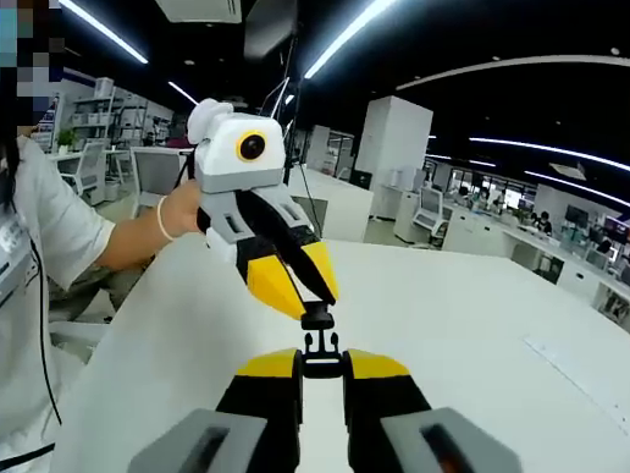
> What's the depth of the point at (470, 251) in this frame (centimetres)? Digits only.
262.6
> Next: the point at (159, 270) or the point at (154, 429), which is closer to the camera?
point at (154, 429)
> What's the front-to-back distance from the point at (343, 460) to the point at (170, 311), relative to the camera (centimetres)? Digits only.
12.7
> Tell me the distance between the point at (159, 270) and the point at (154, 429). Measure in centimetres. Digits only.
26.3
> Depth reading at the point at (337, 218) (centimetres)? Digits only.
217.5
